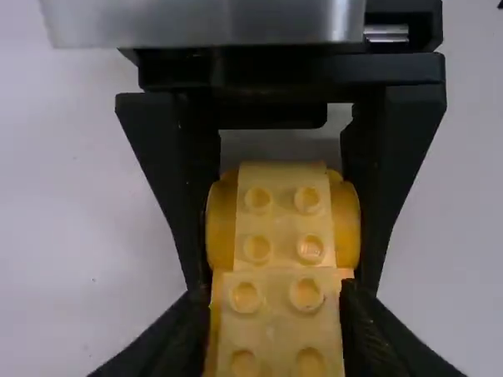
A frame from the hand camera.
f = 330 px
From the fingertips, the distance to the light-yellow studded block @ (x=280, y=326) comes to 0.5 in.
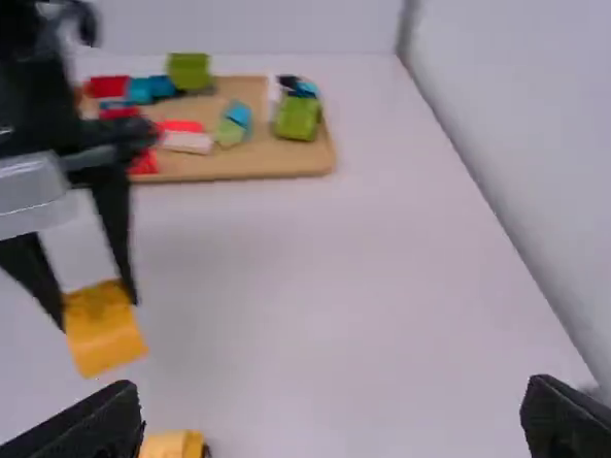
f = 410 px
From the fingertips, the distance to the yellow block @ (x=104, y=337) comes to 6.3 in.
